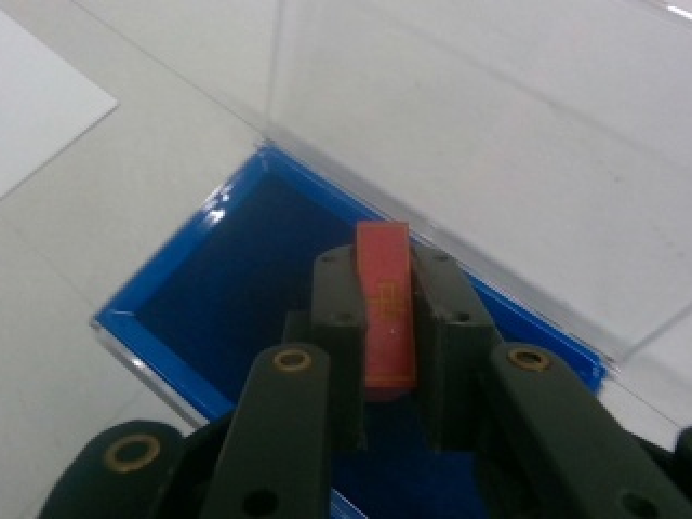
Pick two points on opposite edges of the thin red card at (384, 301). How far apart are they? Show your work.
Actual span ≈ 3.9 cm
Opposite edges: (382, 221), (387, 396)
Apparent span = sqrt((387 - 382)^2 + (396 - 221)^2) = 175 px
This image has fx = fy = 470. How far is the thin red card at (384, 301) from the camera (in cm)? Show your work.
Depth = focal length * actual span / apparent span = 470 * 3.9 / 175 = 10.5 cm
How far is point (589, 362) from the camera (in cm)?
13.3
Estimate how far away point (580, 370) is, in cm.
13.3
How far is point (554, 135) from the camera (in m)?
0.185
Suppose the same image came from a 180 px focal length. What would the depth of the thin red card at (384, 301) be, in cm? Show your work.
Depth = focal length * actual span / apparent span = 180 * 3.9 / 175 = 4.0 cm
